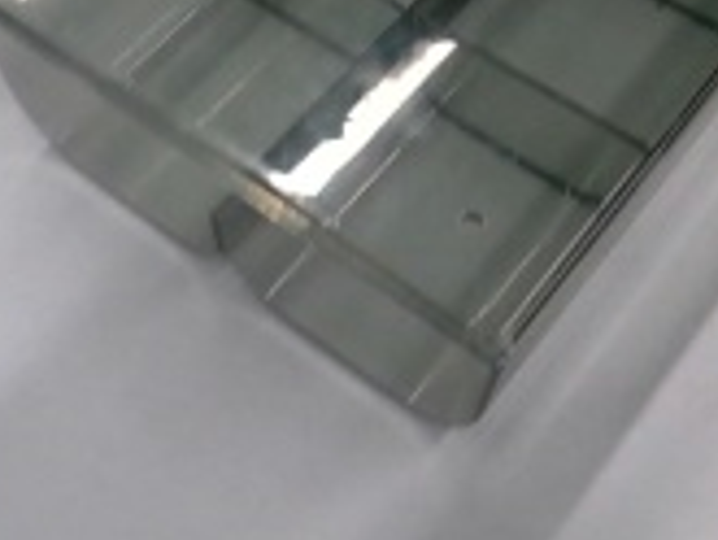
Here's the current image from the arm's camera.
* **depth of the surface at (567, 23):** 22.9 cm
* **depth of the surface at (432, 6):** 22.8 cm
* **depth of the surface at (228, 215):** 17.1 cm
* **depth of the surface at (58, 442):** 18.2 cm
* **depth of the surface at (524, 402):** 18.8 cm
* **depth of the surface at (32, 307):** 19.6 cm
